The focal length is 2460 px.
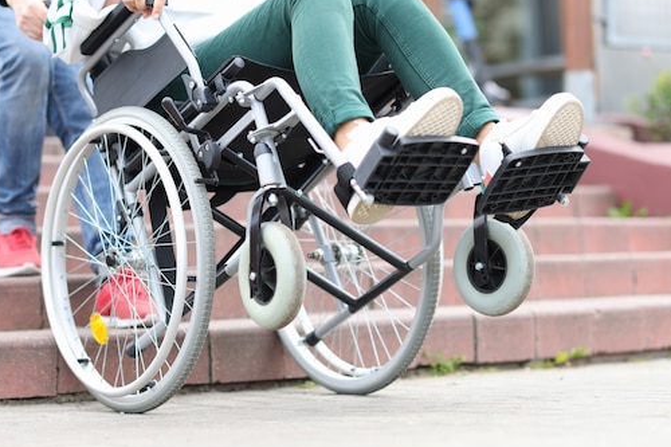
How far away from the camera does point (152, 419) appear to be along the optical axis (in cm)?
599

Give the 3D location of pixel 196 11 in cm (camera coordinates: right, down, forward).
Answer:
(-36, -56, 647)

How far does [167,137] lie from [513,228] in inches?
33.3

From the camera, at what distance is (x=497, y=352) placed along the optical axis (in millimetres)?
8385

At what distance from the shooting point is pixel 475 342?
8321 mm

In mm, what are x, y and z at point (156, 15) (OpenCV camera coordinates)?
(-430, -499, 5903)

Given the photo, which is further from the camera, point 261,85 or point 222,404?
point 222,404

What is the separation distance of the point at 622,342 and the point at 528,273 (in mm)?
3336

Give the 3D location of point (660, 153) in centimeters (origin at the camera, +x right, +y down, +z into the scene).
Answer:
(172, -37, 1304)

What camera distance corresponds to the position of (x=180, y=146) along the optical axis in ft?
19.0

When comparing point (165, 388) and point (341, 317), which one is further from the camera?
point (341, 317)

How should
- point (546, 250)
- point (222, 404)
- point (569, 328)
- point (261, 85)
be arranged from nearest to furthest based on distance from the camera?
point (261, 85) → point (222, 404) → point (569, 328) → point (546, 250)

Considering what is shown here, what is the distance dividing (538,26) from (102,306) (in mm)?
17657

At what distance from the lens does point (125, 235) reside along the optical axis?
655 centimetres

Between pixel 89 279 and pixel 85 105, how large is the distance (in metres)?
0.81

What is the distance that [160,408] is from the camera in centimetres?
653

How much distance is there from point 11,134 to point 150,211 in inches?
47.1

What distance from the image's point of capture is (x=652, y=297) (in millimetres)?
9932

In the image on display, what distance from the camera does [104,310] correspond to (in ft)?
22.9

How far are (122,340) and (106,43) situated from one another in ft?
3.10

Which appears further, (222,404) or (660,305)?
(660,305)

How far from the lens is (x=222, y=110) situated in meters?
6.01

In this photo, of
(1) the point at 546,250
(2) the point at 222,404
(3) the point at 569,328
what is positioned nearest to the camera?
(2) the point at 222,404
